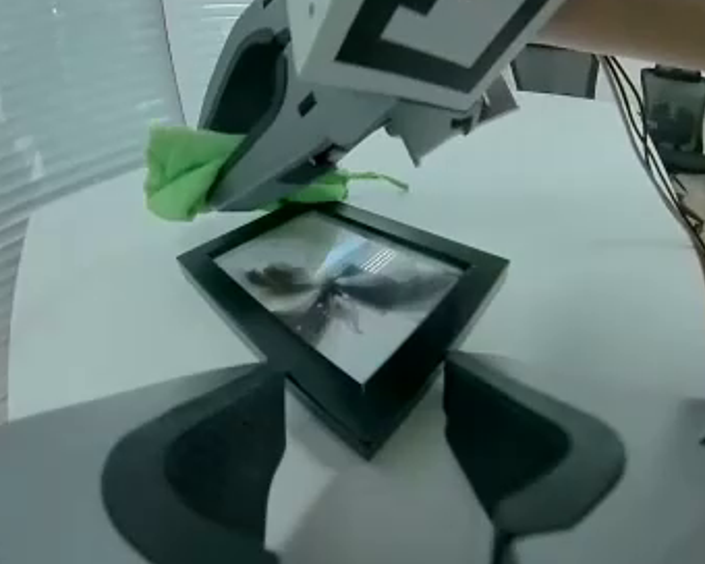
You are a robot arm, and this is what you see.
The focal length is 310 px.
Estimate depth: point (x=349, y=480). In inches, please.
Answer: 3.9 inches
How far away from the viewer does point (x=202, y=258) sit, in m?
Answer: 0.177 metres
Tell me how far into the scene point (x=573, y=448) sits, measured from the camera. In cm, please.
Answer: 4.0 centimetres
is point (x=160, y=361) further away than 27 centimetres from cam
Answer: nope
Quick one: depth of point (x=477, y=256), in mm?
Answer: 162 millimetres
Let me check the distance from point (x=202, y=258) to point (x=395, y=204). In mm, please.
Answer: 147 millimetres
